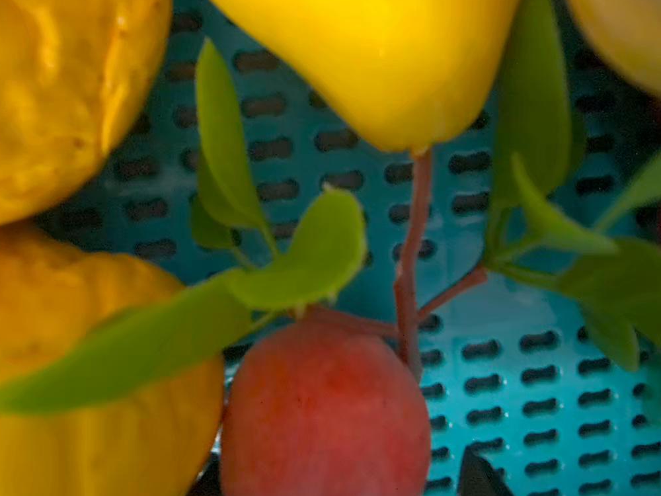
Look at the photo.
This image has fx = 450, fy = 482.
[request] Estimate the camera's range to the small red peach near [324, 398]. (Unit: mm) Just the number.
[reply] 75
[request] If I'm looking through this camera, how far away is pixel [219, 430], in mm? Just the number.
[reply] 84
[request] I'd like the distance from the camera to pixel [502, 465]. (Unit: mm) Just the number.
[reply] 123
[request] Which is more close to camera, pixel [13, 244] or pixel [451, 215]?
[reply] pixel [13, 244]
